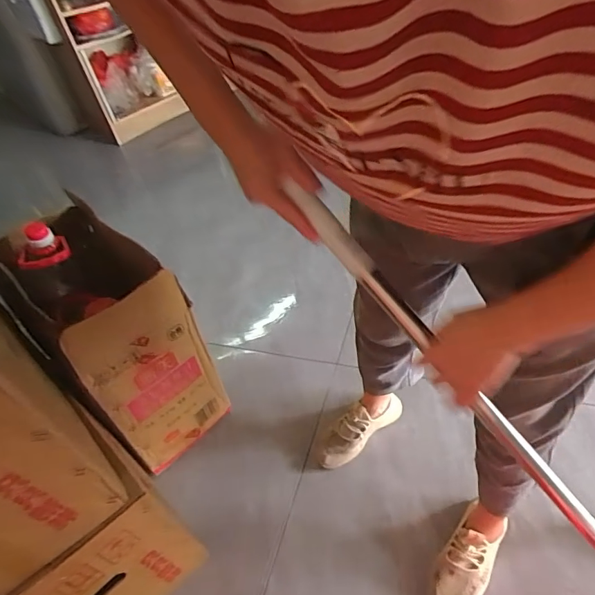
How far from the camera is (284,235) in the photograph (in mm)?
2172

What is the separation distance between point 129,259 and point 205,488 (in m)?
0.598

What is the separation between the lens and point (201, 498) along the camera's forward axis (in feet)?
3.670

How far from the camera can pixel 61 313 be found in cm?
93.9

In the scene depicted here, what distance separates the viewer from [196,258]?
76.33 inches

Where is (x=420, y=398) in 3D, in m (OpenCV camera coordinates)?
(0.313, 0.256, 1.113)

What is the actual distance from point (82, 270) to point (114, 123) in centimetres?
141.2

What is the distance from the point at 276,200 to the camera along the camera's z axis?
0.509 metres

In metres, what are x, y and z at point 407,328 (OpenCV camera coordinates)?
(0.129, 0.038, 0.522)

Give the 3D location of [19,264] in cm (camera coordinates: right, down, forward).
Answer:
(-52.0, -5.4, 92.8)

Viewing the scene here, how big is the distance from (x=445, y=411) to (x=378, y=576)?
16.23 inches

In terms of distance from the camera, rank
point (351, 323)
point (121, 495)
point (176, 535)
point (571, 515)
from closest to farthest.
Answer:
point (571, 515) < point (121, 495) < point (176, 535) < point (351, 323)

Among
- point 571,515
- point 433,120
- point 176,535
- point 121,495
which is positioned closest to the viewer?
point 433,120

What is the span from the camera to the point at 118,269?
1.132 m

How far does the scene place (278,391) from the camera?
4.173 ft

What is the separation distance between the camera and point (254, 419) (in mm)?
1232

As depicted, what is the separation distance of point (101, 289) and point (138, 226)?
964 millimetres

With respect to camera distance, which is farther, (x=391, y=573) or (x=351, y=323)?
(x=351, y=323)

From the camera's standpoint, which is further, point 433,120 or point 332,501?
point 332,501

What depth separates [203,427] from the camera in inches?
44.71

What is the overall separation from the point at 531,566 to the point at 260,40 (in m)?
1.015

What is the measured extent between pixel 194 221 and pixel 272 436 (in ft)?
3.887

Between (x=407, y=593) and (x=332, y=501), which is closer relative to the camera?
(x=407, y=593)
